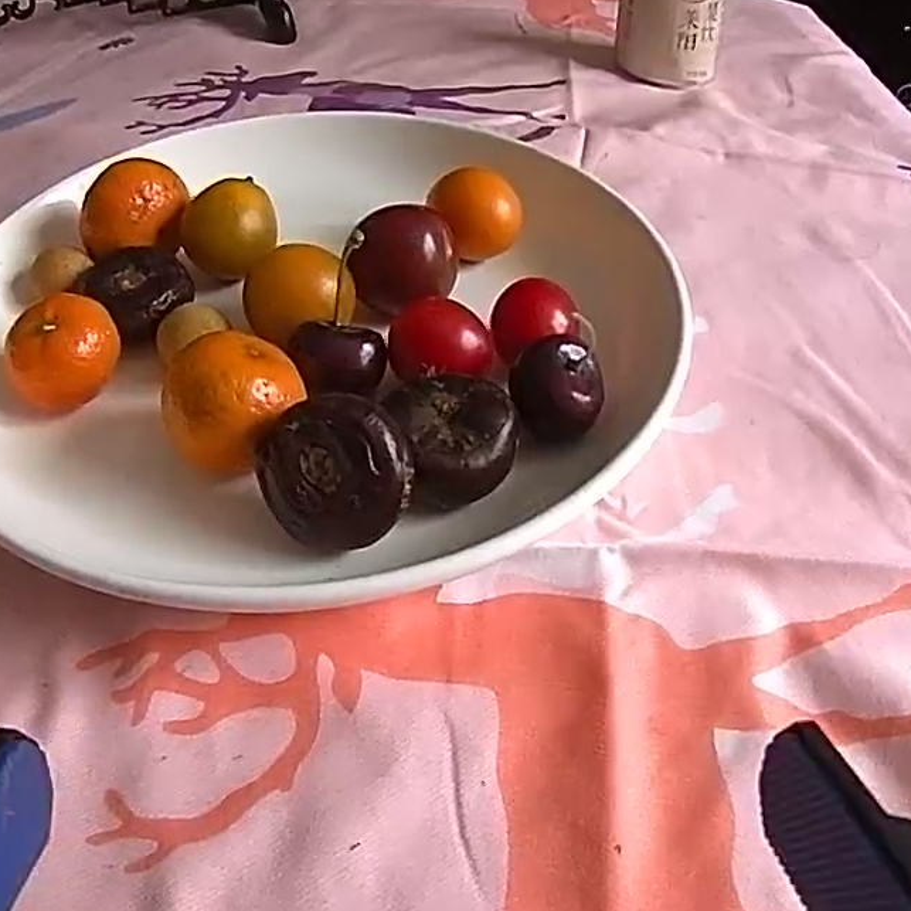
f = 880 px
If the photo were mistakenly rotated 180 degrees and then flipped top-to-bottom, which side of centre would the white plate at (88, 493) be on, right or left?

Right

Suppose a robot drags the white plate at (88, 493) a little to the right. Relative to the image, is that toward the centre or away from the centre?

Toward the centre

